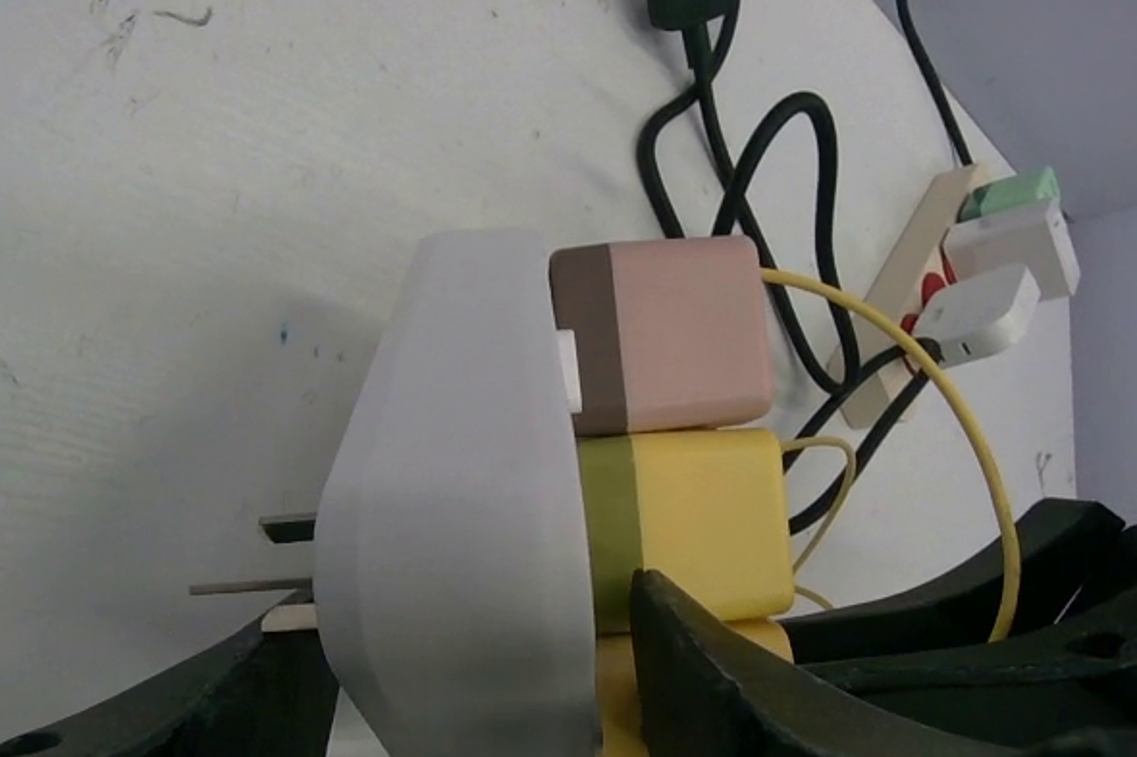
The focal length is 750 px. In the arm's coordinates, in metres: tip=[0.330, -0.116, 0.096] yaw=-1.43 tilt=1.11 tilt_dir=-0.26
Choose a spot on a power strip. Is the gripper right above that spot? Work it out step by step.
Power strip: at (895, 295)
Where the gripper would land: (313, 577)
Error right in the image ≈ 0.337 m
Error up in the image ≈ 0.157 m
Image right, in the arm's axes = (cos(yaw), sin(yaw)) = (cos(-1.43), sin(-1.43)) = (0.140, -0.990)
Image up, in the arm's axes = (-sin(yaw), cos(yaw)) = (0.990, 0.140)
Move = error right × image right + error up × image up = 0.337 × (0.140, -0.990) + 0.157 × (0.990, 0.140) = (0.203, -0.312) m
Goal = tip + move = (0.330, -0.116) + (0.203, -0.312) = (0.533, -0.428) m
Length of the move = √(0.203² + (-0.312)²) = 0.372 m
Lined up (within 0.02 m)? 0.372 ≥ 0.02, so no
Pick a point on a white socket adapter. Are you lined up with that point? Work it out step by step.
White socket adapter: at (979, 314)
Where the gripper would land: (313, 577)
Error right in the image ≈ 0.311 m
Error up in the image ≈ 0.126 m
Image right, in the arm's axes = (cos(yaw), sin(yaw)) = (cos(-1.43), sin(-1.43)) = (0.140, -0.990)
Image up, in the arm's axes = (-sin(yaw), cos(yaw)) = (0.990, 0.140)
Move = error right × image right + error up × image up = 0.311 × (0.140, -0.990) + 0.126 × (0.990, 0.140) = (0.168, -0.290) m
Goal = tip + move = (0.330, -0.116) + (0.168, -0.290) = (0.498, -0.406) m
Length of the move = √(0.168² + (-0.290)²) = 0.335 m
Lined up (within 0.02 m)? 0.335 ≥ 0.02, so no
